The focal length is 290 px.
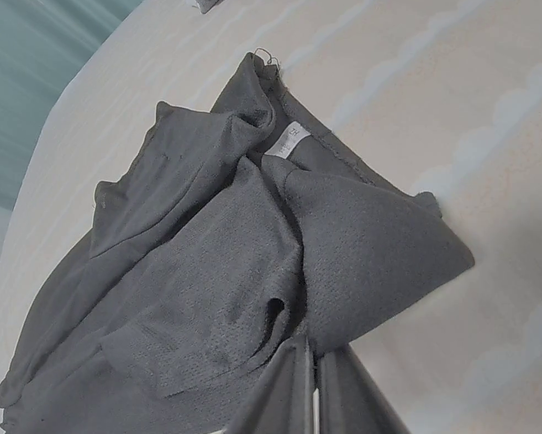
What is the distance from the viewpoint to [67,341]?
26.2 cm

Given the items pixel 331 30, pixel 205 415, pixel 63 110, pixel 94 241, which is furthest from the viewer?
pixel 63 110

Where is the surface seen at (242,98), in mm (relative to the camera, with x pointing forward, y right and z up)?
(188, -21, 81)

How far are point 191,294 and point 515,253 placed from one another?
0.552 ft

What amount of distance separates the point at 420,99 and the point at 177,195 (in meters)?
0.165

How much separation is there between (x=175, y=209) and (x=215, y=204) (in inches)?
1.33

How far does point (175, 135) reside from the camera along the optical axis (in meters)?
0.252

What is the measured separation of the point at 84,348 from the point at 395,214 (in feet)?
0.947

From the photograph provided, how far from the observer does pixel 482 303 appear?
9.5 centimetres

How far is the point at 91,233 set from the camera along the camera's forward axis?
26.1 cm

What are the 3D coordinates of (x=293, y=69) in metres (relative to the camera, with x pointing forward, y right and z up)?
(0.203, 0.016, 0.114)

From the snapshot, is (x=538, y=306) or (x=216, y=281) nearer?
(x=538, y=306)

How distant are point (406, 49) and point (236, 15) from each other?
24.5 centimetres

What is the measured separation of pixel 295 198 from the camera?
140mm

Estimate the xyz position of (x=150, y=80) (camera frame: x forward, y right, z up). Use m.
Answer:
(0.377, -0.180, 0.193)

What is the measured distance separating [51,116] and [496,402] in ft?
5.000

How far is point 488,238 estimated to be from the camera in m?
0.100

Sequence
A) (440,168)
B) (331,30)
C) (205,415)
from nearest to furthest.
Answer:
1. (440,168)
2. (205,415)
3. (331,30)

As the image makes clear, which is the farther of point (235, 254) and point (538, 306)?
point (235, 254)

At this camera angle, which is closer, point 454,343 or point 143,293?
point 454,343

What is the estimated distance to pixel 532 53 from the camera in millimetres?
102

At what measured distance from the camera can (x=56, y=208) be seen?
44.0 centimetres

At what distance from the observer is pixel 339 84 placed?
17.3cm
